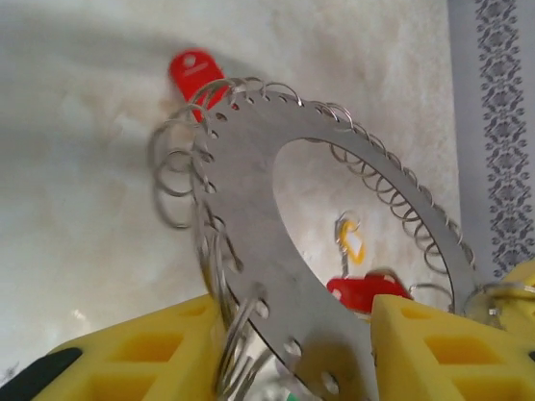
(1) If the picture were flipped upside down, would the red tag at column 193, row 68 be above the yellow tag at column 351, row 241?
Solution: No.
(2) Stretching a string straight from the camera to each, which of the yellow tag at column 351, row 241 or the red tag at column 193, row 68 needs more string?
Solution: The yellow tag.
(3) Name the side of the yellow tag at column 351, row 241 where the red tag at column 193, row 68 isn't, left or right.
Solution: Right.
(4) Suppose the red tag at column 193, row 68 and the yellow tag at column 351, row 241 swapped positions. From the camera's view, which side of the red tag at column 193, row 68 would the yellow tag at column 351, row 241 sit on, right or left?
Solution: Left.
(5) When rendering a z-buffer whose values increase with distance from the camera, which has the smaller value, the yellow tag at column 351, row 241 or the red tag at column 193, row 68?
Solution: The red tag.
